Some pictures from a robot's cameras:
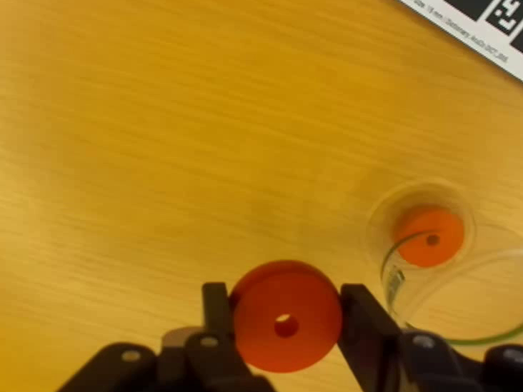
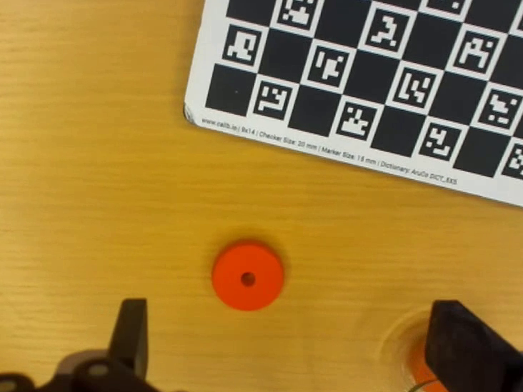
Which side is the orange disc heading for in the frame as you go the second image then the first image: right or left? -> right
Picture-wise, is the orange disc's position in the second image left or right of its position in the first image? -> left
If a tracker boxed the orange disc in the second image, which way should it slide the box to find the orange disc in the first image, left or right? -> right
